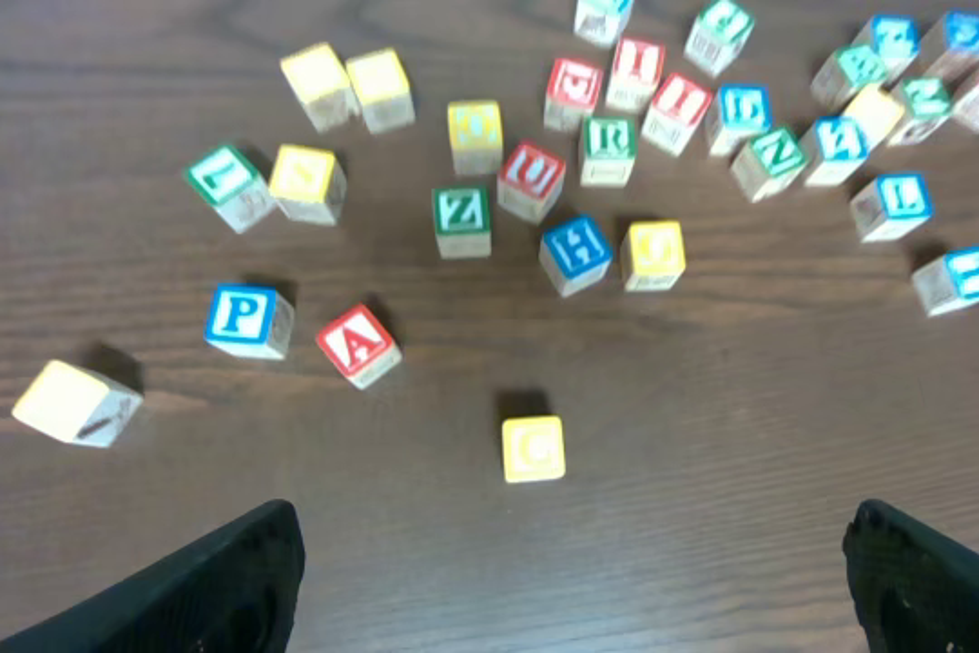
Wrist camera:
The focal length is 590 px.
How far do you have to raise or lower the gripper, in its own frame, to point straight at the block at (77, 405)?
It's 8.2cm down.

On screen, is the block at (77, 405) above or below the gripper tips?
In the photo, the block at (77, 405) is above the gripper tips.

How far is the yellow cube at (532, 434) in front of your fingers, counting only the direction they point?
17.1cm along the approach axis.

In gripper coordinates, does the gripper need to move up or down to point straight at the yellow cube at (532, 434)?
It's down in the gripper's frame.

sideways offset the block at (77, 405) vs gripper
About 23.2cm left.

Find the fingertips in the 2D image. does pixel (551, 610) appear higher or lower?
In the 2D image, pixel (551, 610) appears lower than the fingertips.

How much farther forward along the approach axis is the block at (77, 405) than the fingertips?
15.9cm.

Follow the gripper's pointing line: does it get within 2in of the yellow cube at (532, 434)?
no

